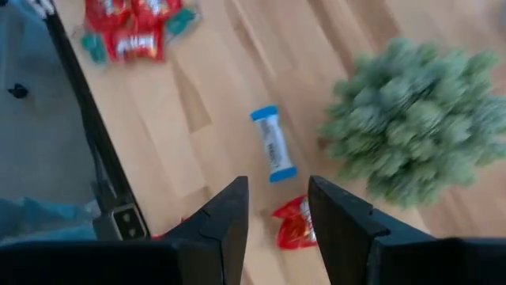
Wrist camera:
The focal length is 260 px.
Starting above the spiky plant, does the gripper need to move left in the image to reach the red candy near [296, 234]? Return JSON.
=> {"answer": "yes"}
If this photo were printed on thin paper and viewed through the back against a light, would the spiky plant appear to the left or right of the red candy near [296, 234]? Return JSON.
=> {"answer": "left"}
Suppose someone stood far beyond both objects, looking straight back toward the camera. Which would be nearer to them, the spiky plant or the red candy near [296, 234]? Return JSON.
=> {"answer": "the red candy"}
